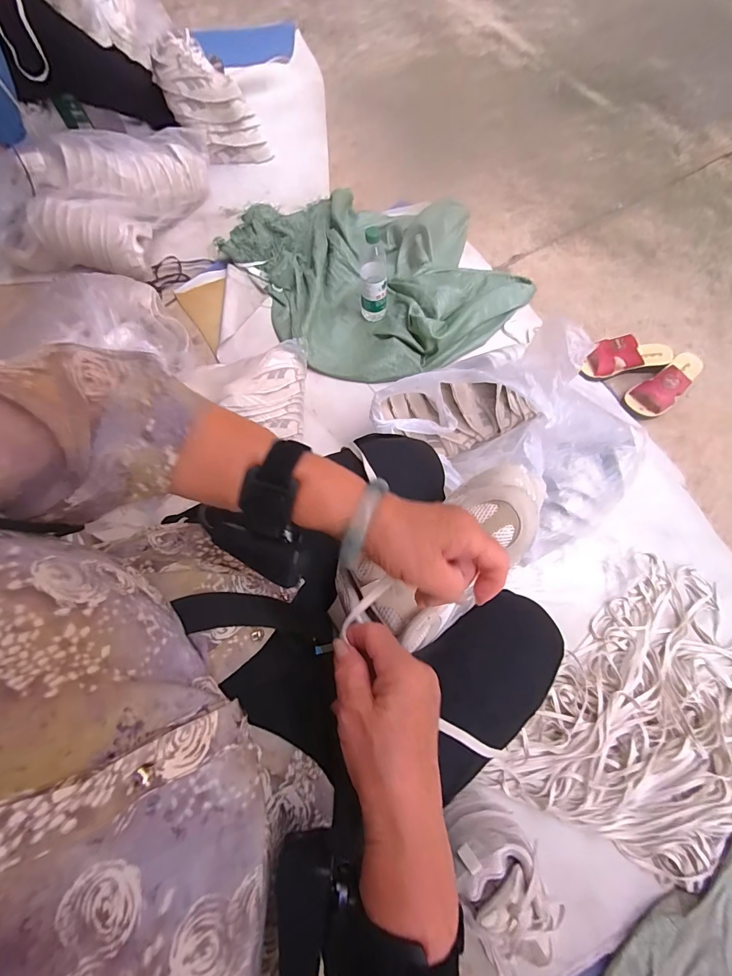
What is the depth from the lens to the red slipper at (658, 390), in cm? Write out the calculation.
Opposite edges: (631, 412), (702, 361)
Physical size parallel to the image plane ≈ 20.5 cm
Apparent size = sqrt((702 - 631)^2 + (412 - 361)^2) = 87 px
Focal length ≈ 400 px
Depth = focal length * physical size / apparent size = 400 * 20.5 / 87 = 94.3 cm
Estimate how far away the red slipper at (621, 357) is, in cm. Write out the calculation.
Opposite edges: (580, 370), (672, 350)
Physical size parallel to the image plane ≈ 22.7 cm
Apparent size = sqrt((672 - 580)^2 + (370 - 350)^2) = 94 px
Depth = focal length * physical size / apparent size = 400 * 22.7 / 94 = 96.6 cm
